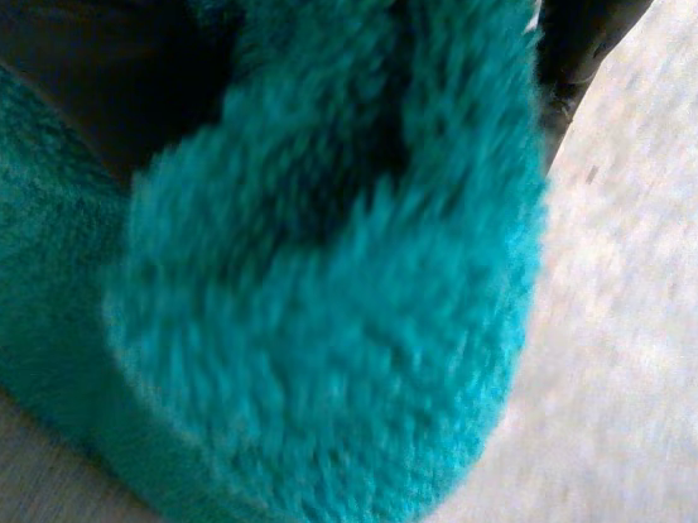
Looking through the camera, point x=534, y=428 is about 496 mm away.
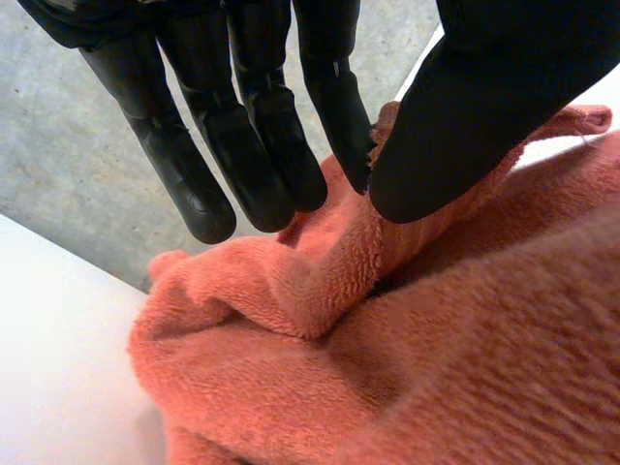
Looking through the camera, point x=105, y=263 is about 417 mm away.
